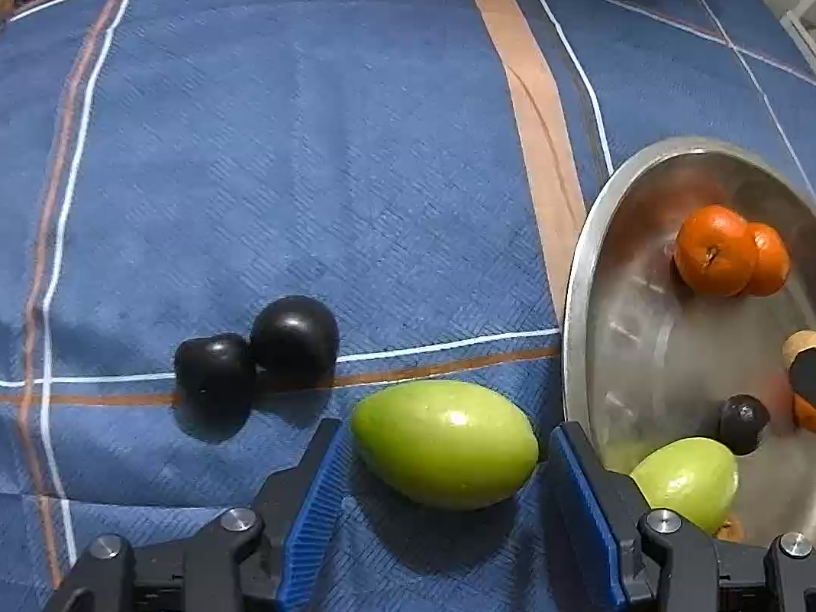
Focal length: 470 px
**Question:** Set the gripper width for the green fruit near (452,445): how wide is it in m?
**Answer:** 0.049 m

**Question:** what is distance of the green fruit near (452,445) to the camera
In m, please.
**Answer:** 0.112 m

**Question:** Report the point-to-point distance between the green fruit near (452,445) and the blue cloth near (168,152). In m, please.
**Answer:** 0.151 m

